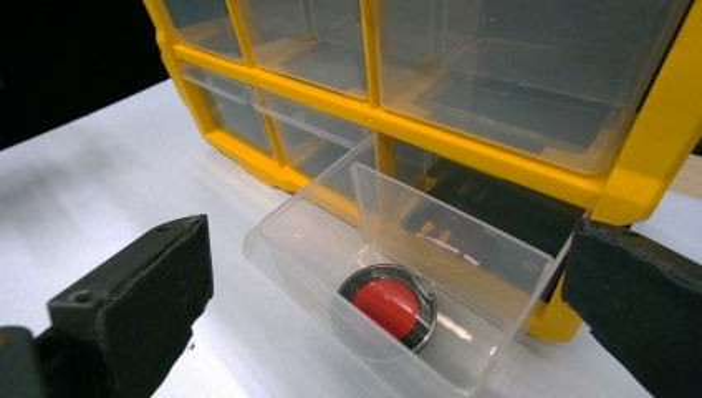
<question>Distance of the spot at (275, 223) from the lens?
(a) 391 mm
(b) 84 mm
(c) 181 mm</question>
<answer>c</answer>
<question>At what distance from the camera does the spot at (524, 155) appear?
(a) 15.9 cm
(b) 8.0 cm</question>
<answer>a</answer>
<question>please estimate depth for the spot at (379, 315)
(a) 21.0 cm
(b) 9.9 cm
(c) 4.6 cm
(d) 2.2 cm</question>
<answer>a</answer>
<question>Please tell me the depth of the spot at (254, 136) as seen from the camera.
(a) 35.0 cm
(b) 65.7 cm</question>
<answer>a</answer>
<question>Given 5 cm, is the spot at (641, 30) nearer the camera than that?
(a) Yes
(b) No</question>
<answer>b</answer>
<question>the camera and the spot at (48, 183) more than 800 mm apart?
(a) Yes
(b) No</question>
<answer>b</answer>
